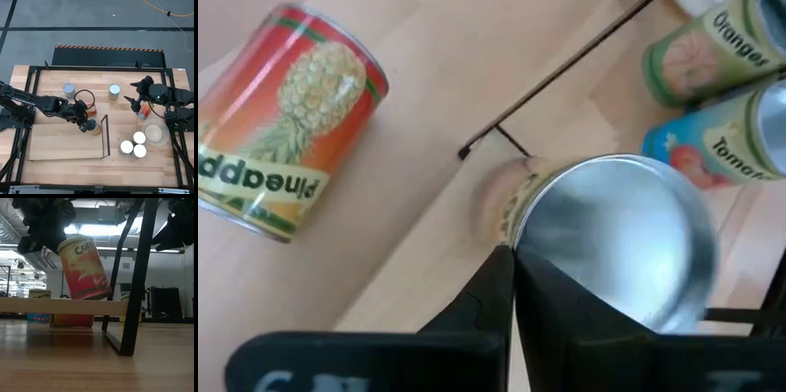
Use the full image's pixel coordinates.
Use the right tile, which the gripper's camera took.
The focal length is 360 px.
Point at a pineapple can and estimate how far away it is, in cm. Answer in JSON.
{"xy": [265, 138], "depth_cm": 15.0}
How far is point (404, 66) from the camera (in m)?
0.24
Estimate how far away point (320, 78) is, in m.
0.16
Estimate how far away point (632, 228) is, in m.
0.13
